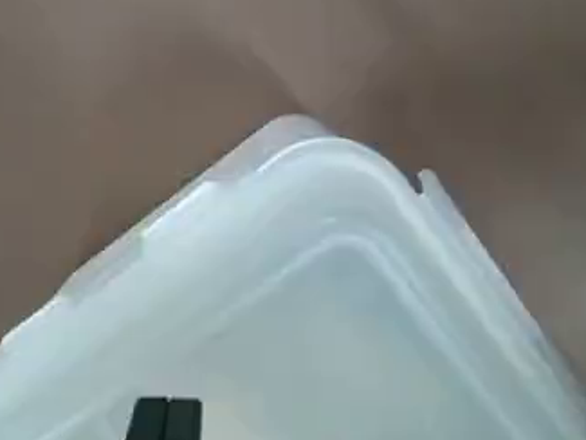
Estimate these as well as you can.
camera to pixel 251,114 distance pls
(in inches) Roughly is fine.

It's 11 in away.

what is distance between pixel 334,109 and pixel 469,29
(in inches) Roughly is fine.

It's about 2 in.

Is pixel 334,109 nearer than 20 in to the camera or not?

Yes

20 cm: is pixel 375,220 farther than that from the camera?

No

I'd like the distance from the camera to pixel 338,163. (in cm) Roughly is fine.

About 17 cm.

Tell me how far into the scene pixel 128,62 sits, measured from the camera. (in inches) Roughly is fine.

I'd say 10 in.

